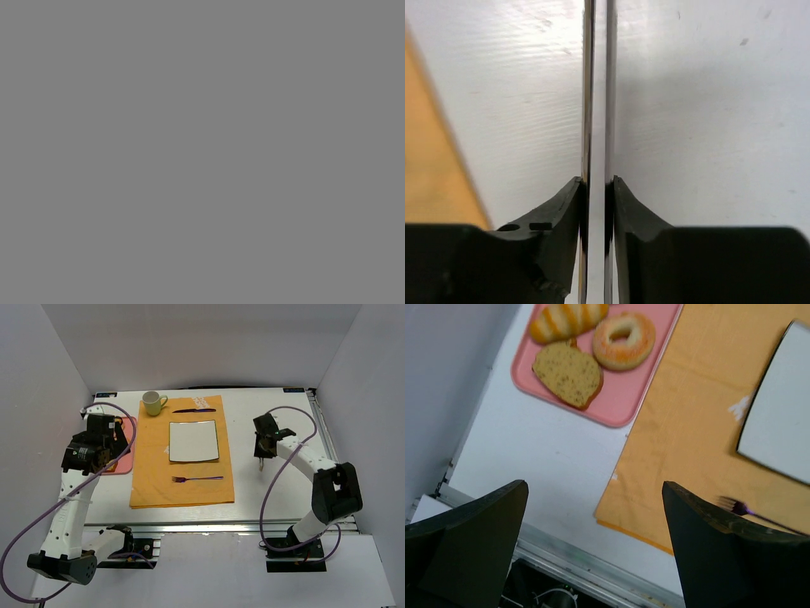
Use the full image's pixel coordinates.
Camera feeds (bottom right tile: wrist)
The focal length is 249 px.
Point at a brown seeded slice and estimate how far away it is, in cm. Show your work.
Position in the image: (568, 380)
Edges: (544, 346), (594, 396)
Apparent size = sqrt((594 - 544)**2 + (396 - 346)**2) = 71 px
Actual size ~ 11.2 cm
Distance = focal length * actual size / apparent size = 249 * 11.2 / 71 = 39.3 cm
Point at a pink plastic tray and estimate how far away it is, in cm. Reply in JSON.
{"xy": [620, 398], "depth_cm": 40.7}
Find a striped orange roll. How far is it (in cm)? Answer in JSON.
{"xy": [568, 318], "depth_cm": 37.4}
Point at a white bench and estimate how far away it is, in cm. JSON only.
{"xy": [544, 462], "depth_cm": 42.1}
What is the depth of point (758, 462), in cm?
37.9
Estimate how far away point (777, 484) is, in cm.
39.4
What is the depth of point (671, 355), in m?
0.398
